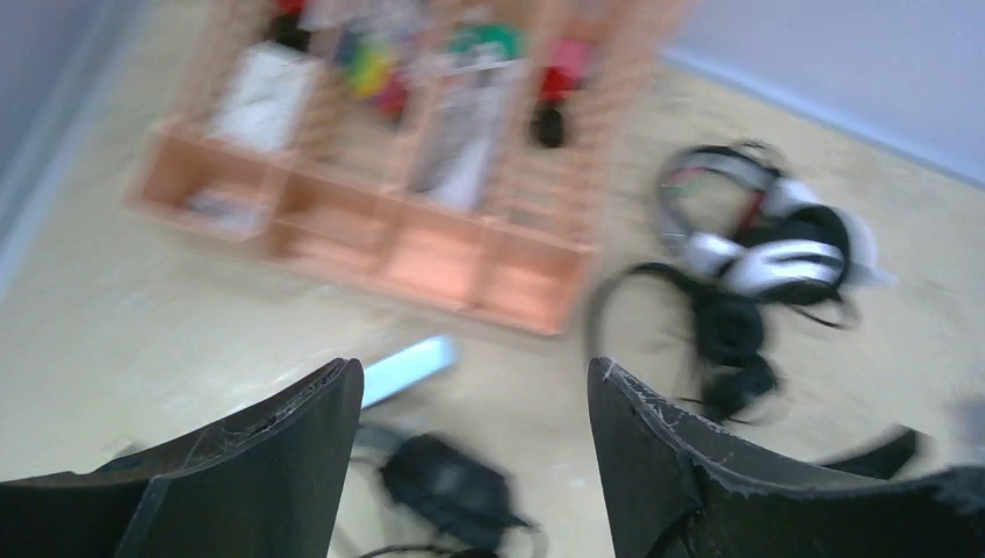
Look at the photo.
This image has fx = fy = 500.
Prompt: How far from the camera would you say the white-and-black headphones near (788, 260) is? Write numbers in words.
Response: Forty-five centimetres.

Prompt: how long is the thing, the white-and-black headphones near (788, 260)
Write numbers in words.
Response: Twenty-one centimetres.

